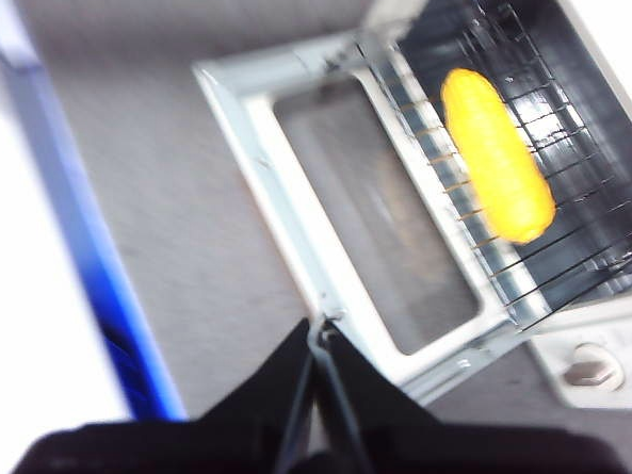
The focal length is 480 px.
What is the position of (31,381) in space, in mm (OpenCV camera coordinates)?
(-182, 93, 309)

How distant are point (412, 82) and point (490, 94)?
84 millimetres

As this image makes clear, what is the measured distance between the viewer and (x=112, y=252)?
34.9 centimetres

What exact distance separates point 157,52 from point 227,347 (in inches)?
9.88

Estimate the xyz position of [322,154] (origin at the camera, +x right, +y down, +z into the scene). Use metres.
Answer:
(0.006, -0.073, 0.424)

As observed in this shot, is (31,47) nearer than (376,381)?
No

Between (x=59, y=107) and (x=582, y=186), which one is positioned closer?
(x=59, y=107)

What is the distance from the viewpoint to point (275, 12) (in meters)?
0.45

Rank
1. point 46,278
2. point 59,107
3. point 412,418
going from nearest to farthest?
point 412,418
point 46,278
point 59,107

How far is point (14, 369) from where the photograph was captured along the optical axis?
30.9 cm

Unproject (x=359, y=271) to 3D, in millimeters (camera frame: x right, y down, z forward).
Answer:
(37, 29, 402)

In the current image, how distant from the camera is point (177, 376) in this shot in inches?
13.22

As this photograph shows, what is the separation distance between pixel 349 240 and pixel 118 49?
0.806 ft

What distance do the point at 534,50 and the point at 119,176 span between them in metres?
0.39

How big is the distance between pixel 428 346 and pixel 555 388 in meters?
0.12

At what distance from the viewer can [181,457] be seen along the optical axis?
5.3 centimetres

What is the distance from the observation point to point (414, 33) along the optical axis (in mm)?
407

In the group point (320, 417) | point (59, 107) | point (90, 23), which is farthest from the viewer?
point (90, 23)

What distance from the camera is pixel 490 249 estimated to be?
0.39 m

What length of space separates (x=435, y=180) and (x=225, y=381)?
0.24 m

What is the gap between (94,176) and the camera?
1.178ft

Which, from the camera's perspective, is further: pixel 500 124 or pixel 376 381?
pixel 500 124

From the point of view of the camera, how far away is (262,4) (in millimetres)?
452
